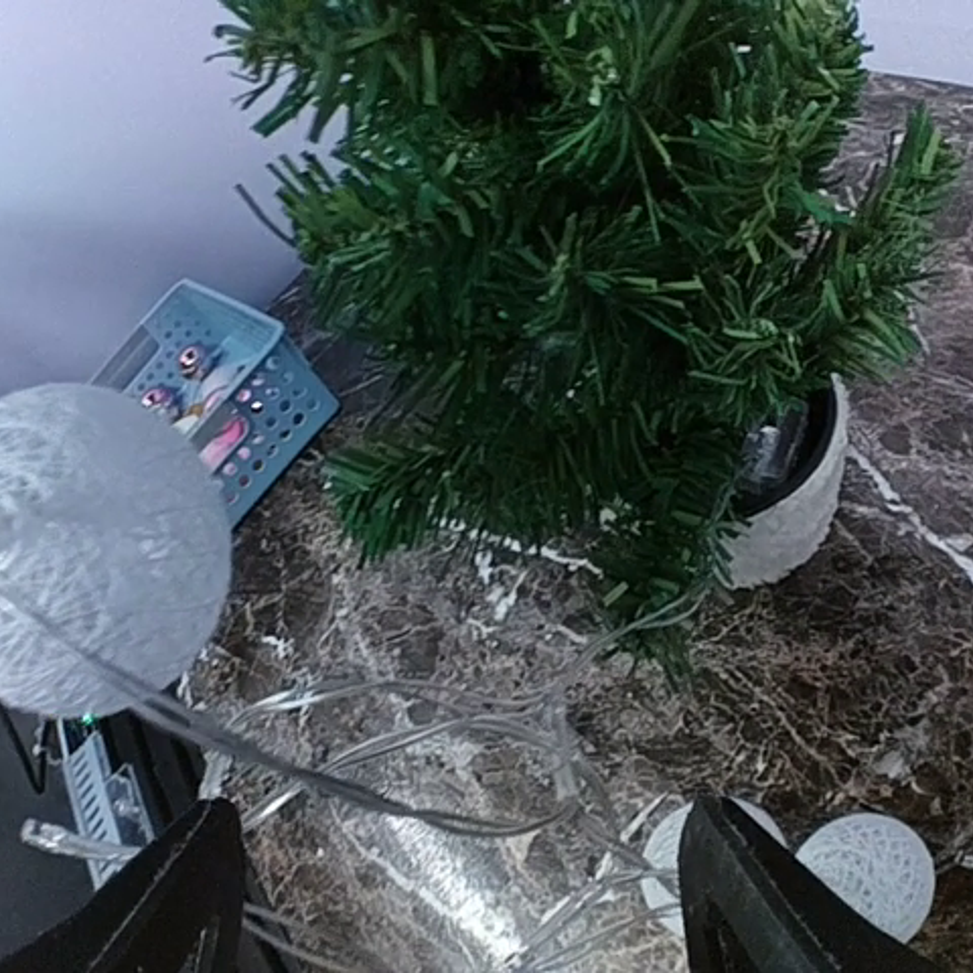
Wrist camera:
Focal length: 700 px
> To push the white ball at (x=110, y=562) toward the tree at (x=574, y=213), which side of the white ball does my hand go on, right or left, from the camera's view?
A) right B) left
B
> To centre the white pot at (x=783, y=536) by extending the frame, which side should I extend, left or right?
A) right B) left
A
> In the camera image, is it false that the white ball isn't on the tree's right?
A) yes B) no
B
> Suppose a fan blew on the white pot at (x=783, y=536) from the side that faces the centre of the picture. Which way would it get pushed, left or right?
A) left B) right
B
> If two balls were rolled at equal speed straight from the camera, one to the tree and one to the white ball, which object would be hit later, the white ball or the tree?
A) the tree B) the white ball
A
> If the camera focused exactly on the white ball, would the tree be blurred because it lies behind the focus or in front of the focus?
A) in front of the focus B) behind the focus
B
